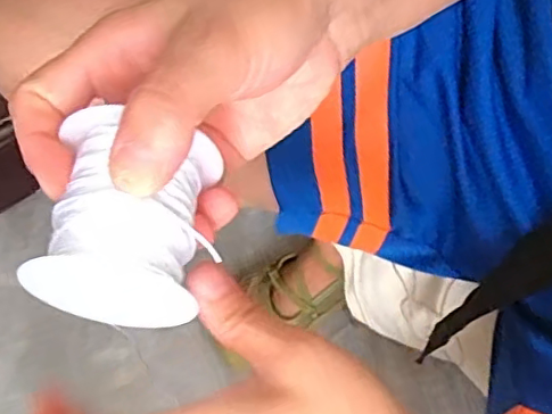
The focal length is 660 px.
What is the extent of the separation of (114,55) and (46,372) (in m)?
0.532

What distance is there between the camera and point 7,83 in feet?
1.382

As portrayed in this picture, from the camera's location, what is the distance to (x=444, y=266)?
43.5 cm

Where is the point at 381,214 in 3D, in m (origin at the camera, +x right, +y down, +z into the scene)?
(0.070, 0.006, 0.445)

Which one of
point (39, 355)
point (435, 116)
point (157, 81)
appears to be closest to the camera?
point (157, 81)

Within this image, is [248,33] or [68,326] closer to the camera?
[248,33]

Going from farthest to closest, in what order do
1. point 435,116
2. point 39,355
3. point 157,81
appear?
point 39,355, point 435,116, point 157,81

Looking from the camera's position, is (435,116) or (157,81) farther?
(435,116)

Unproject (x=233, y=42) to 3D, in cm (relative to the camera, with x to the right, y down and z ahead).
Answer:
(-1.3, -5.0, 20.8)

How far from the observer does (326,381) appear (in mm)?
237

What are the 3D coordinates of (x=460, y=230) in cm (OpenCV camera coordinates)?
(11.2, 1.5, 40.8)

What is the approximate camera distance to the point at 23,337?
2.277 feet

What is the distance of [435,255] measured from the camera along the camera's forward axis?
437mm

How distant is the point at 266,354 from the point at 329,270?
0.410 m

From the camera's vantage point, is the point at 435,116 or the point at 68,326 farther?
the point at 68,326

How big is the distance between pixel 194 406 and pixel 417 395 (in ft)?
1.619

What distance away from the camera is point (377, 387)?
0.789ft

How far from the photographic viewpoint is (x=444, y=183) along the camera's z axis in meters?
0.402

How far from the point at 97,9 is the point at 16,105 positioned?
0.178 m

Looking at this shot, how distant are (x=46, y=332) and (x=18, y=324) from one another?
3.2 centimetres

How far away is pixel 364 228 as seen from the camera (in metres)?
0.459

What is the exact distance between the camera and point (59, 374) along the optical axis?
673 mm

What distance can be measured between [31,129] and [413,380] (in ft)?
1.824
